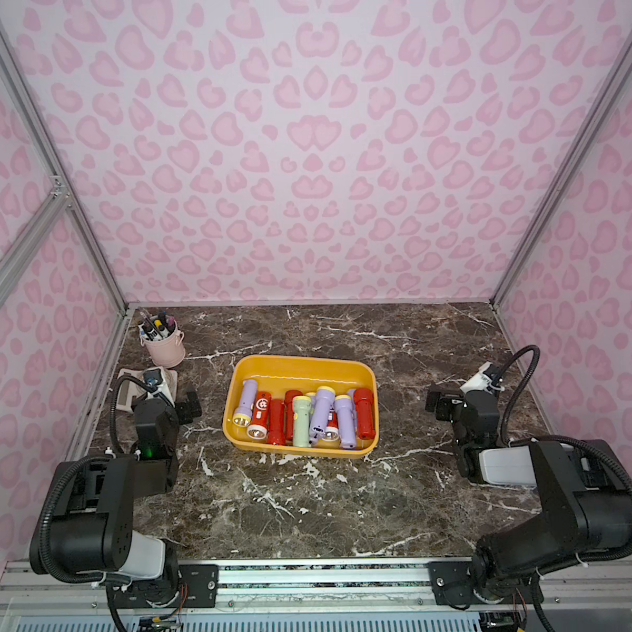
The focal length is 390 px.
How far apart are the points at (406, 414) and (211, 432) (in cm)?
48.6
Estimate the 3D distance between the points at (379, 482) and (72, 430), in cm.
77.8
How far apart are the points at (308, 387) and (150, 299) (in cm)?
61.0
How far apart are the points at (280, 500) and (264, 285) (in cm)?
63.0
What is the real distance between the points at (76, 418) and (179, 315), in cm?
40.1
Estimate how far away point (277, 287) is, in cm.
122.7
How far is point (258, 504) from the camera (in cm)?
85.1
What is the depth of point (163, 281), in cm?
121.1
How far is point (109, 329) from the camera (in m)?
1.227
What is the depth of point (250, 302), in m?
1.265
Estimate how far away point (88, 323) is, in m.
1.102
